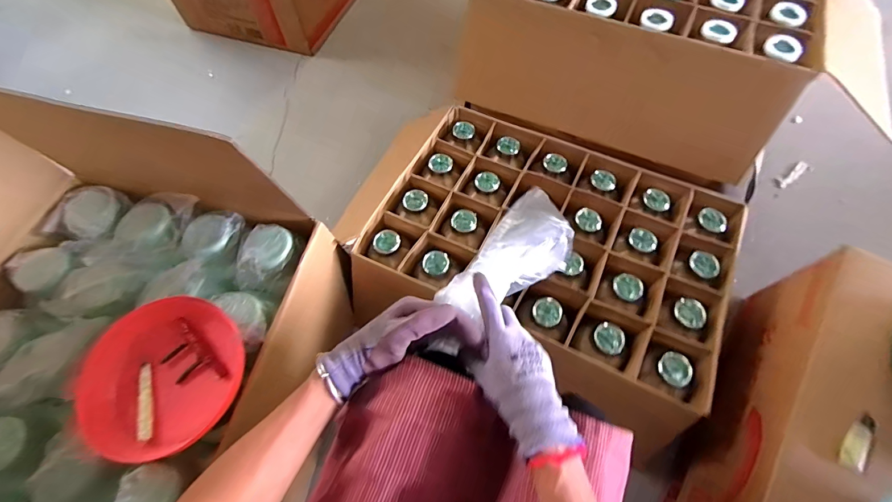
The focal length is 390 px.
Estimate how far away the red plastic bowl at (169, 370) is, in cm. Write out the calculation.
Edge pixels: (73, 383), (241, 383)
True size ≈ 24.9 cm
Apparent size = 241 - 73 = 168 px
Distance from the camera = focal length · true size / apparent size = 390 · 24.9 / 168 = 57.8 cm
